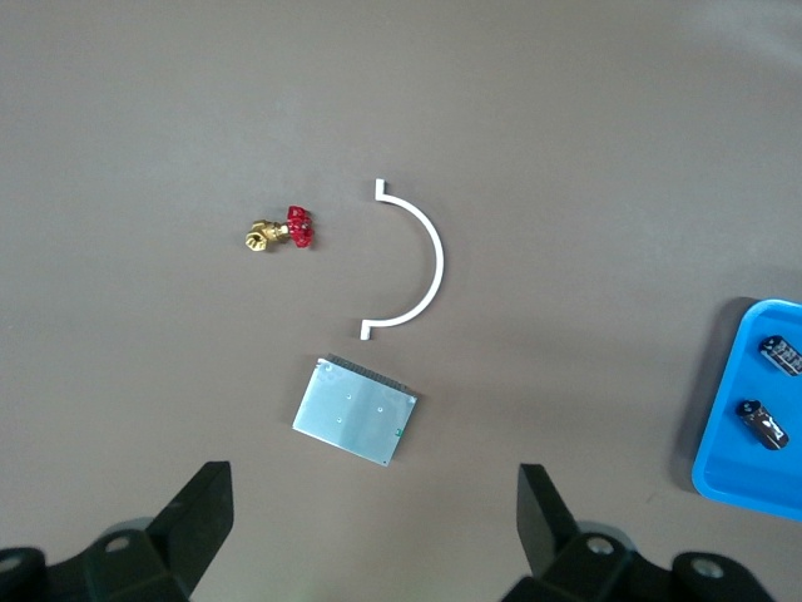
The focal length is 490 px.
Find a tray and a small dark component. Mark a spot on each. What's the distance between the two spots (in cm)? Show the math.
Tray: at (747, 475), depth ≈ 63.3 cm
Small dark component: at (753, 414), depth ≈ 59.5 cm
Gap in the image plane ≈ 9.1 cm
Depth gap = 63.3 - 59.5 = 3.8 cm
Total distance = √(gap in the image plane² + depth gap²) = √(9.1² + 3.8²) = 9.9 cm
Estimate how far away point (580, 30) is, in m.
0.57
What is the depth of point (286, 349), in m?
0.63
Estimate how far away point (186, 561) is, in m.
0.12
